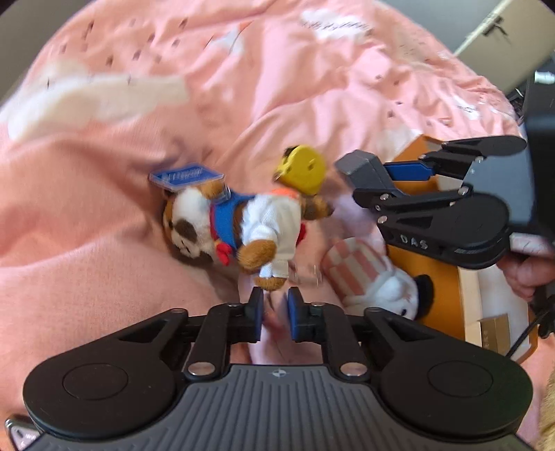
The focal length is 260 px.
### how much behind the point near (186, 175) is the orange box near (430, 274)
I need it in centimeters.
3.9 centimeters

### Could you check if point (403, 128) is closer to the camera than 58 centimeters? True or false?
true

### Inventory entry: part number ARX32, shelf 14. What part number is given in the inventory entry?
The part number is ARX32.

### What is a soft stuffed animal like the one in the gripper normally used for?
Playing and cuddling

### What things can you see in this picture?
Plush toys, pink fabric, a box, black robot grippers

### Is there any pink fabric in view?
Yes, there is.

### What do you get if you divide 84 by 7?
Dividing 84 by 7 gives 12.

